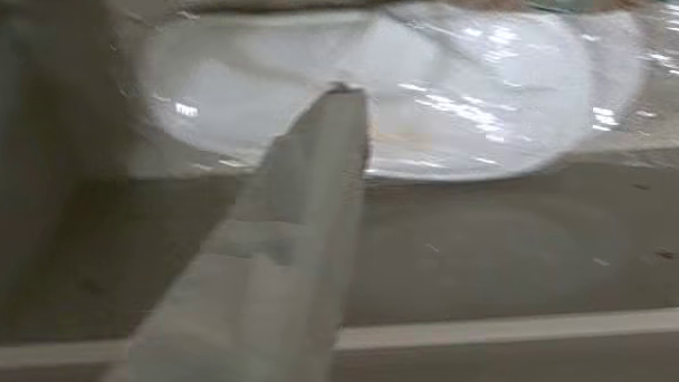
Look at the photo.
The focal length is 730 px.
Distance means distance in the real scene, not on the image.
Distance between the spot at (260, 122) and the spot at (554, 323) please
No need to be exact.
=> approx. 20cm
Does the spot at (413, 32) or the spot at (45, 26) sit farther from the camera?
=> the spot at (45, 26)
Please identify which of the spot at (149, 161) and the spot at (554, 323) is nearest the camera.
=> the spot at (554, 323)
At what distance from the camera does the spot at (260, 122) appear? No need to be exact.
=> approx. 44cm
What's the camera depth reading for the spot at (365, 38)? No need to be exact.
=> approx. 41cm
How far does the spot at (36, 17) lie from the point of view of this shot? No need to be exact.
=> approx. 49cm
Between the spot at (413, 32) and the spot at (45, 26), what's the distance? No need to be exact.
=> approx. 24cm
